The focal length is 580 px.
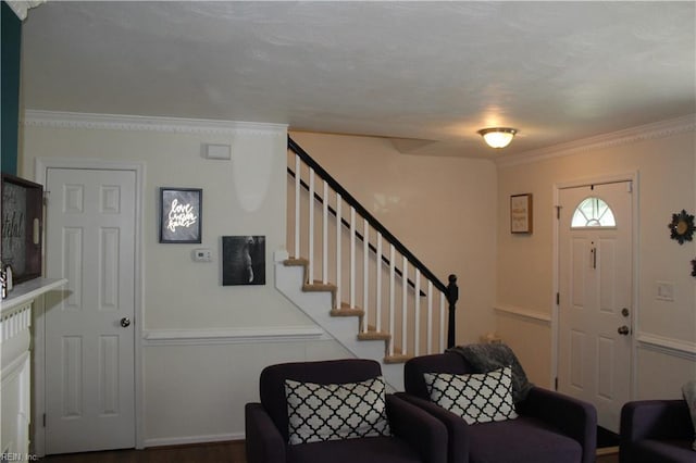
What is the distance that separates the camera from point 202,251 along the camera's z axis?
422 centimetres

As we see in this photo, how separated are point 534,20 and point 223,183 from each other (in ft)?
8.79

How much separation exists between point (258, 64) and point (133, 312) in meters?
2.21

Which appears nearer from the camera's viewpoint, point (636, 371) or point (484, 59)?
point (484, 59)

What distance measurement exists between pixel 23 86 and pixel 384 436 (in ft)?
9.22

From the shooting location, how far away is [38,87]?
3.30 metres

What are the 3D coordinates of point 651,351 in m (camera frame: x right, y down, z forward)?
(2.24, 0.89, 4.24)

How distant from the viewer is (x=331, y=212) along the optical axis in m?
5.12

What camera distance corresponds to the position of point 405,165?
19.3 feet

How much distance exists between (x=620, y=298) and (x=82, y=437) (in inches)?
164

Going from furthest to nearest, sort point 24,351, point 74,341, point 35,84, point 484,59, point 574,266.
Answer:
1. point 574,266
2. point 74,341
3. point 35,84
4. point 484,59
5. point 24,351

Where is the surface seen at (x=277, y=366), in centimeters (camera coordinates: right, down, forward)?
(-39, 76, 323)

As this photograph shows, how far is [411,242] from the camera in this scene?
5922 millimetres

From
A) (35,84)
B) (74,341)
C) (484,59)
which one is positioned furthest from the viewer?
(74,341)

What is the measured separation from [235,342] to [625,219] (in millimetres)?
3143

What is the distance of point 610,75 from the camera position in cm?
296

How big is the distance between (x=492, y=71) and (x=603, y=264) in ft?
8.29

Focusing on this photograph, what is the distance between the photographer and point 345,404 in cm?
303

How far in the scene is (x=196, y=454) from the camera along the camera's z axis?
13.1ft

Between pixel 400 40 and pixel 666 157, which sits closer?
pixel 400 40

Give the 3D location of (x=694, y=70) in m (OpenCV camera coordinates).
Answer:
(1.73, -0.81, 2.88)

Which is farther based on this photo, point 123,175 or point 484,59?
point 123,175

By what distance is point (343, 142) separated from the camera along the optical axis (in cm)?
564
